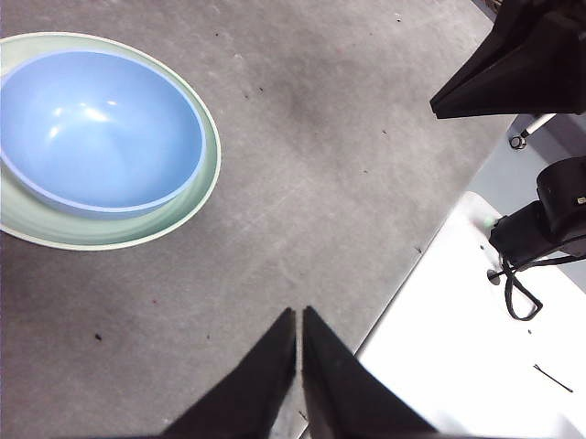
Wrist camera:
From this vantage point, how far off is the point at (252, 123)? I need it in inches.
16.9 in or so.
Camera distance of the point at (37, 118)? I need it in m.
Looks like 0.310 m.
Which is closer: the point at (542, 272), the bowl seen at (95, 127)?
The bowl seen at (95, 127) is closer.
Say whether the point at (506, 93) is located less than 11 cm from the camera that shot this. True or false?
False
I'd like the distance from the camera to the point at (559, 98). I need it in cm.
It's roughly 22.6 cm from the lens.
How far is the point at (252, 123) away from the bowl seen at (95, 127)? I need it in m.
Best guess: 0.148 m.
